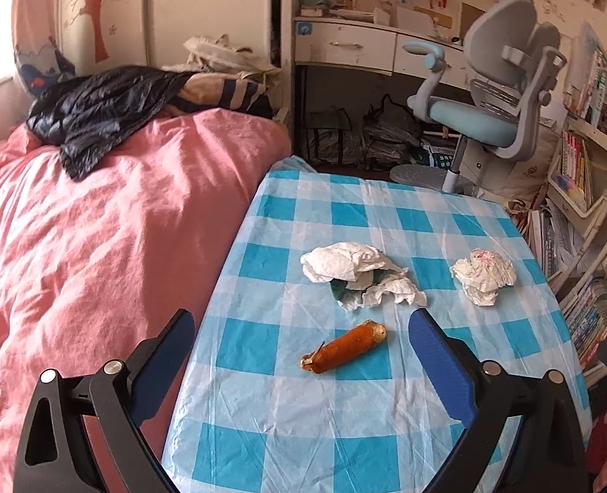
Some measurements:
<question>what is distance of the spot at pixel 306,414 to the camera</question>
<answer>197 millimetres</answer>
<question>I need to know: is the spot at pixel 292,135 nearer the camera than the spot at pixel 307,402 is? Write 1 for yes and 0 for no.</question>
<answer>0</answer>
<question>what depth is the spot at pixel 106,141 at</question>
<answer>397 millimetres</answer>
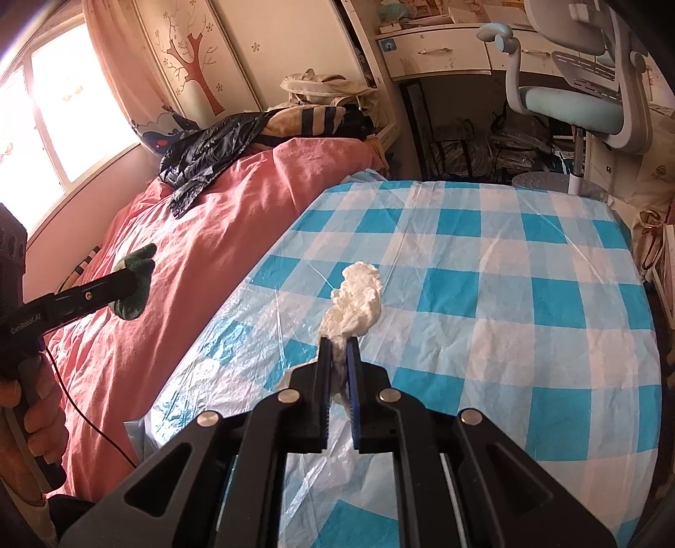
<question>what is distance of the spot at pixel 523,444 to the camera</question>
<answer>112 millimetres</answer>
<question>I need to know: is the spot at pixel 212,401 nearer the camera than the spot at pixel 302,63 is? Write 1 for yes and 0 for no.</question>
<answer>1</answer>
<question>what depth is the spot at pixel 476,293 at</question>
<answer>213 millimetres</answer>
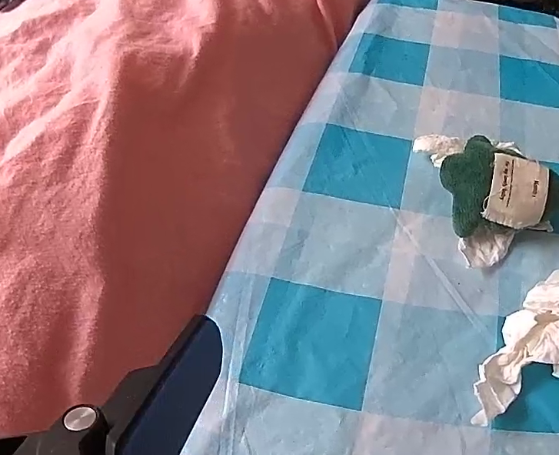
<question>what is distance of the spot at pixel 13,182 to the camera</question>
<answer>228 millimetres</answer>
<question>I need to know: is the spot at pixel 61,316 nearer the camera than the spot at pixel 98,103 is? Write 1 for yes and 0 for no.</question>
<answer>1</answer>
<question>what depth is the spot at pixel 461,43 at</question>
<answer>336 millimetres</answer>
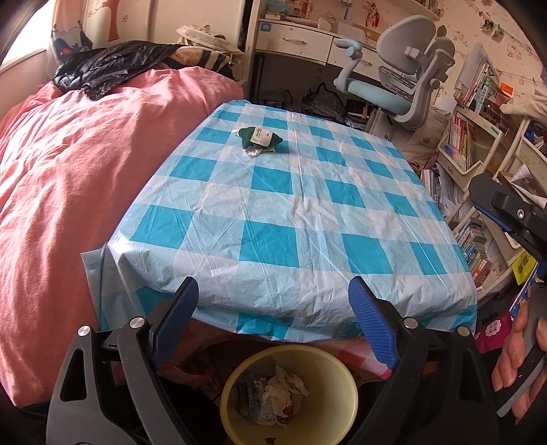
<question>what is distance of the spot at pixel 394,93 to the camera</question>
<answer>648 millimetres</answer>
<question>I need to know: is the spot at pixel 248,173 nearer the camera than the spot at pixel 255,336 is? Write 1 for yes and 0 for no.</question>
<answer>0</answer>
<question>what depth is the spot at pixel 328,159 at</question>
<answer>361 millimetres</answer>
